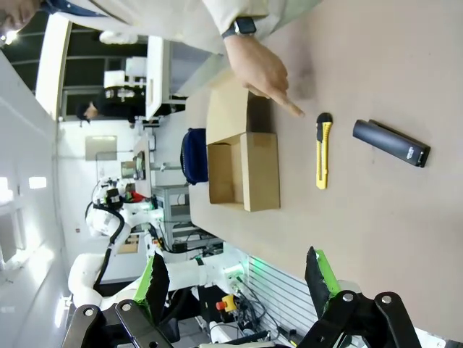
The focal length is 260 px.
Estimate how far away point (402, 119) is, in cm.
33.4
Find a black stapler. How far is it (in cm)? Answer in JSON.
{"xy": [391, 142], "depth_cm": 31.9}
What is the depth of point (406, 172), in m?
0.336
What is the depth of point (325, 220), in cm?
50.0
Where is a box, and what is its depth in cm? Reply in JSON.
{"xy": [244, 170], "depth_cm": 60.1}
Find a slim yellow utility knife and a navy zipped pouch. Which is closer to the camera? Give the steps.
Slim yellow utility knife: at (323, 152), depth ≈ 48.7 cm
Navy zipped pouch: at (193, 155), depth ≈ 97.3 cm
Comparison: 48.7 < 97.3
Closer to the camera: slim yellow utility knife
